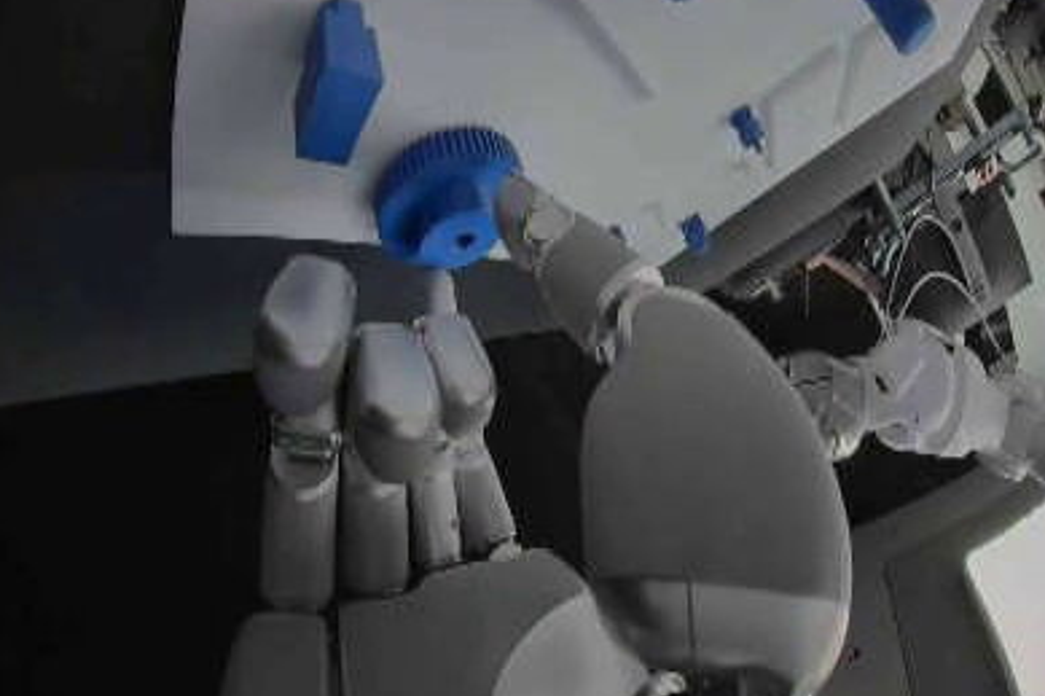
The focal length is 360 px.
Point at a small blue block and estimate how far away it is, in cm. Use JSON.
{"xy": [334, 81], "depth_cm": 5.6}
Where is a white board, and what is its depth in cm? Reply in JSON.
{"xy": [694, 130], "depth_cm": 16.5}
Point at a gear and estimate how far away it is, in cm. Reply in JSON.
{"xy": [447, 200], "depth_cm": 11.8}
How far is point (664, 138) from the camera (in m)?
0.16
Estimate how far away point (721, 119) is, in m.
0.16
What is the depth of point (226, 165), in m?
0.08
